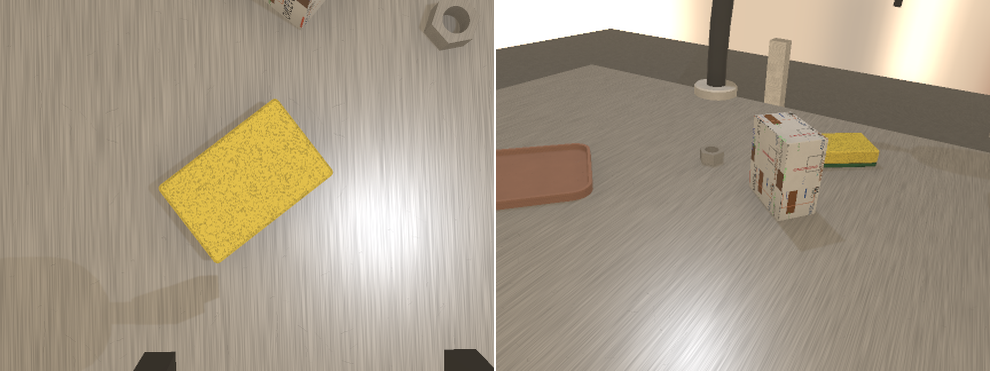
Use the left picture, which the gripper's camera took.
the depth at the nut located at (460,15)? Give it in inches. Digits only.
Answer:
14.7
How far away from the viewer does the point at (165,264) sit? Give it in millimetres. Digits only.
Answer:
370
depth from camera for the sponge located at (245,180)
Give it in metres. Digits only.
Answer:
0.346
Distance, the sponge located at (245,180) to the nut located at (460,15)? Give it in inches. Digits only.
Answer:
8.1
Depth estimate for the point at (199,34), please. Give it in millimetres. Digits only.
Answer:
379
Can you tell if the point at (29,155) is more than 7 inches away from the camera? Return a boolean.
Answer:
True
